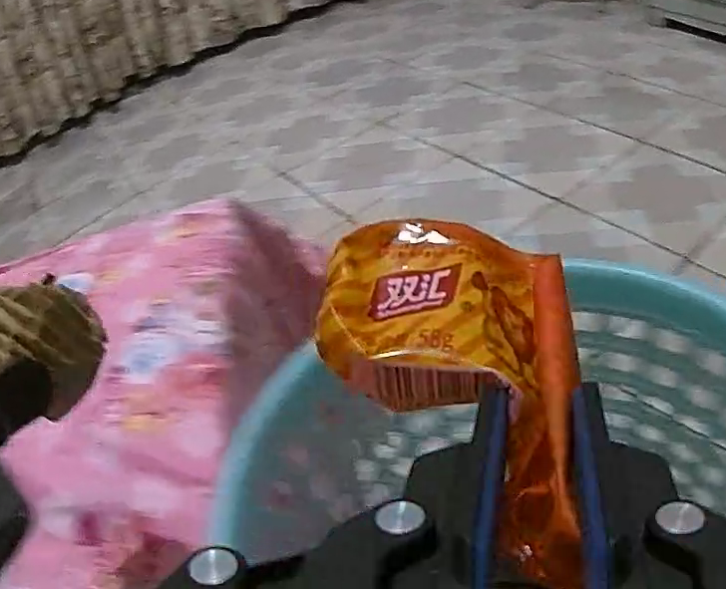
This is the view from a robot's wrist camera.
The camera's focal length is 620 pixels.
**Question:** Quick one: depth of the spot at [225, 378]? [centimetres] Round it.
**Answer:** 33cm.

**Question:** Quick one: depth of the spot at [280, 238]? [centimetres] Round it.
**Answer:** 51cm.

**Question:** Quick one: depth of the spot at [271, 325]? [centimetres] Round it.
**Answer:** 42cm.

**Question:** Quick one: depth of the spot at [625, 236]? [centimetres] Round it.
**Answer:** 102cm.

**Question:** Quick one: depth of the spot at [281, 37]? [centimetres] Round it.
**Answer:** 242cm.

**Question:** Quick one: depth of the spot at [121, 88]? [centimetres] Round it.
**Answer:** 227cm.

